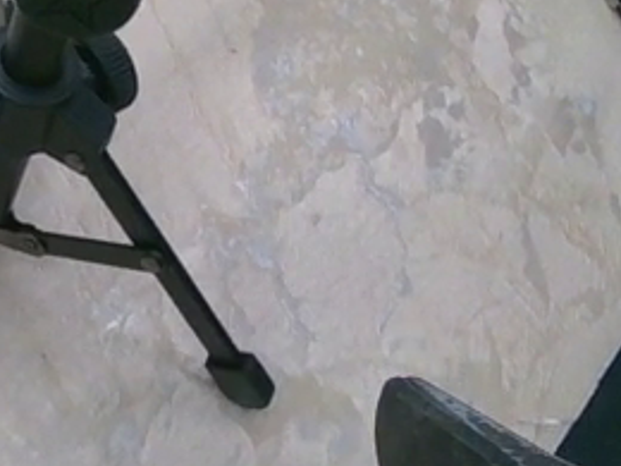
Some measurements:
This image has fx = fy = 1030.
Depth estimate for the point at (x=120, y=1), please.
17.1 cm
Does the camera see the point at (x=352, y=29) from a shorter distance than the point at (x=168, y=352)?
no
At what distance from the camera does the point at (x=443, y=450) appear?
12.3 cm
Estimate the camera's range to the point at (x=526, y=335).
37.2 cm
I need to know if the point at (x=509, y=108) is closer than 30 cm to the camera.
no
Camera distance of the point at (x=268, y=352)?
32.7 cm
